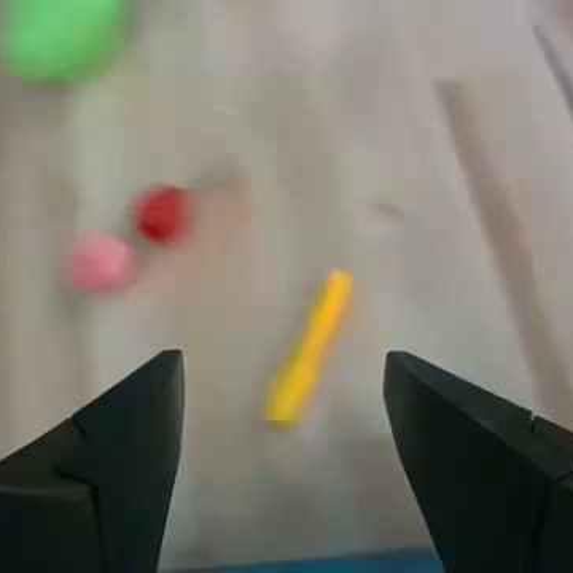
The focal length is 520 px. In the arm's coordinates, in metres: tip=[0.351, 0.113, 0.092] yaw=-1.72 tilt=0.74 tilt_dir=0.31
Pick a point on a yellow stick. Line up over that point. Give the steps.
Yellow stick: at (309, 346)
Spot straight below the gripper: (370, 402)
Gap right in the picture ≈ -0.020 m
Gap up in the picture ≈ 0.021 m
Picture right, in the arm's axes = (cos(yaw), sin(yaw)) = (cos(-1.72), sin(-1.72)) = (-0.149, -0.989)
Picture up, in the arm's axes = (-sin(yaw), cos(yaw)) = (0.989, -0.149)
Move = gap right × picture right + gap up × picture up = -0.020 × (-0.149, -0.989) + 0.021 × (0.989, -0.149) = (0.024, 0.017) m
Goal = tip + move = (0.351, 0.113) + (0.024, 0.017) = (0.375, 0.130) m
Length of the move = √(0.024² + 0.017²) = 0.029 m
Lined up already (within 0.02 m)? 0.029 ≥ 0.02, so no
